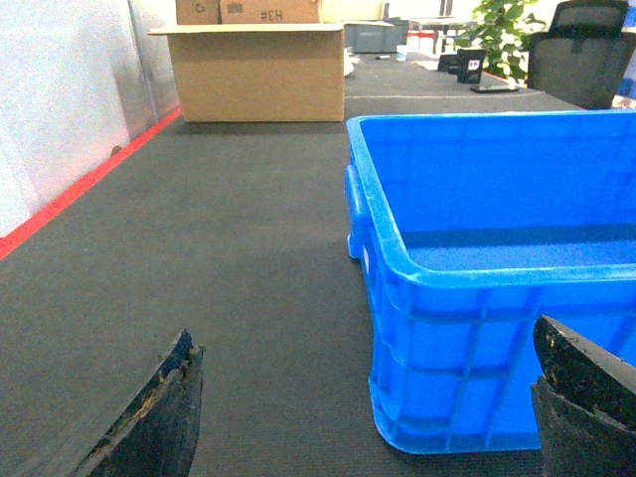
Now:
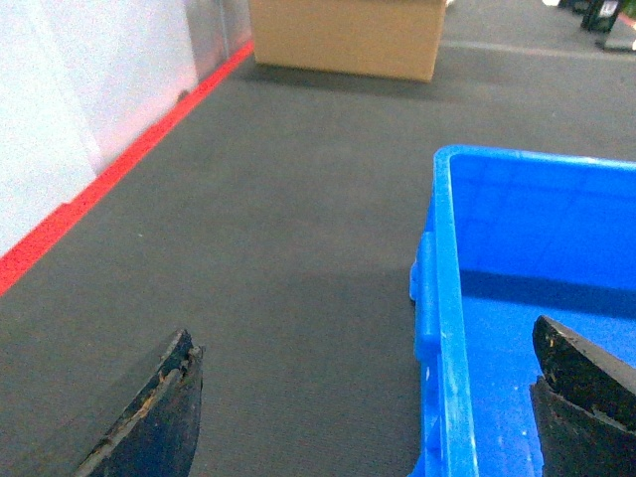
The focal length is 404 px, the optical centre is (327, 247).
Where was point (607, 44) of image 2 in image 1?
[479, 89]
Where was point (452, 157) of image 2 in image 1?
[361, 122]
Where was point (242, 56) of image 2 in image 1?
[171, 118]
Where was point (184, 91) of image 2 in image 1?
[117, 147]
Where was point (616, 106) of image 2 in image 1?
hidden
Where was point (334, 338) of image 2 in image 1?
[286, 295]
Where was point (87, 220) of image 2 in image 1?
[27, 246]
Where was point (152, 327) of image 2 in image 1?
[106, 314]
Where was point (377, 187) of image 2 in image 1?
[308, 192]
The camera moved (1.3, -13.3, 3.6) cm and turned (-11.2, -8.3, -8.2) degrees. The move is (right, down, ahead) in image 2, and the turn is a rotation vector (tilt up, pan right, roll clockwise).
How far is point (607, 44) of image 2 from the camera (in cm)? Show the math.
In image 1: (479, 89)
Lens distortion: small
With the camera's turn undone = (479, 89) rotated by (11.2, 8.3, 8.2) degrees = (603, 5)
Shift in y = 5 − 44 = -39 px
Pixels from centre = 5 − 247 = -242 px
Depth = (focal length × move down − pixels from centre × move ahead) ÷ shift = (404 × (-13.3) − (-242) × 3.6) ÷ (-39) = (-5373.2 − (-871.2)) ÷ (-39) = -4502 ÷ (-39) = 115.4 cm
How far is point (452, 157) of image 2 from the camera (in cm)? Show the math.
In image 1: (361, 122)
Lens distortion: small
With the camera's turn undone = (361, 122) rotated by (11.2, 8.3, 8.2) degrees = (453, 35)
Shift in y = 35 − 157 = -122 px
Pixels from centre = 35 − 247 = -212 px
Depth = (focal length × move down − pixels from centre × move ahead) ÷ shift = (404 × (-13.3) − (-212) × 3.6) ÷ (-122) = (-5373.2 − (-763.2)) ÷ (-122) = -4610 ÷ (-122) = 37.8 cm
